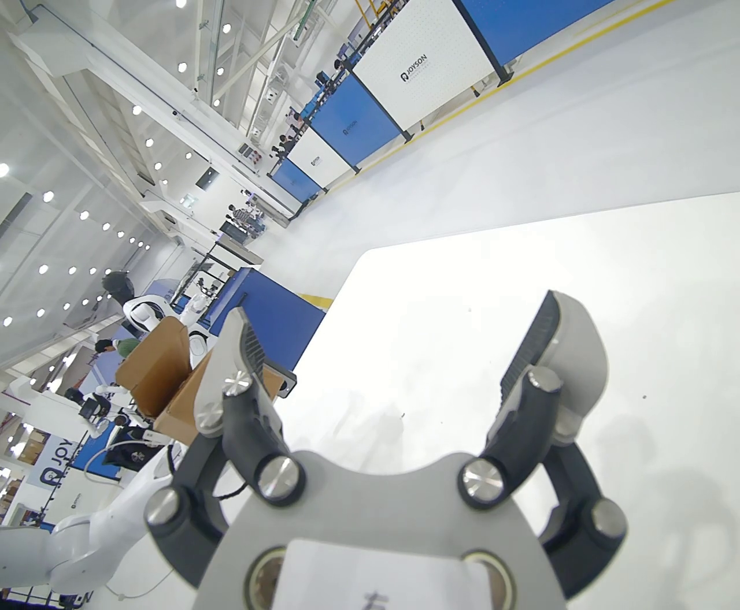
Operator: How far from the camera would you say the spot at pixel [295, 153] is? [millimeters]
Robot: It's roughly 5139 mm from the lens.
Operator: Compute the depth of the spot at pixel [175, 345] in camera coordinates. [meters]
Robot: It's roughly 0.268 m from the lens.
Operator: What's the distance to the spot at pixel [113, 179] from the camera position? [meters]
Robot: That's 4.955 m.
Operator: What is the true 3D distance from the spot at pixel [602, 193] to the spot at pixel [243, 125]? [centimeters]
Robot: ~680.8 cm
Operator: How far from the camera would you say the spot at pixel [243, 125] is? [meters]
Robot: It's 5.779 m away.
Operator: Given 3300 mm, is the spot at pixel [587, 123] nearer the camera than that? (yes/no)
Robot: Yes.
